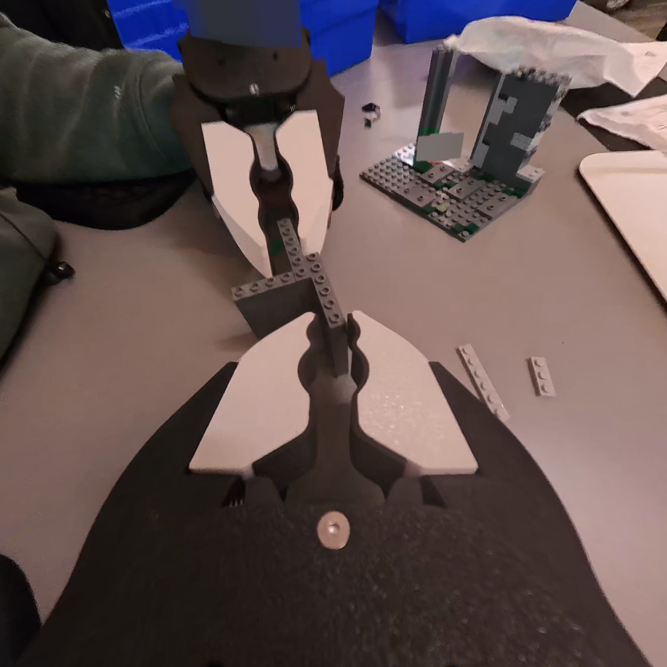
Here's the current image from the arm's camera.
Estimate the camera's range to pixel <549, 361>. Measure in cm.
17.3 centimeters
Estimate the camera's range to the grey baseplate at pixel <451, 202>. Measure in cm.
24.5 centimeters
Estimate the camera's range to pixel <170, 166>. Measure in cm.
26.1 centimeters
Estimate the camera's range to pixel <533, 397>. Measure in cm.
16.3 centimeters
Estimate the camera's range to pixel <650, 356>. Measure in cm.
17.0 centimeters
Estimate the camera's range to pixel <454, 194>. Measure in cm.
24.6 centimeters
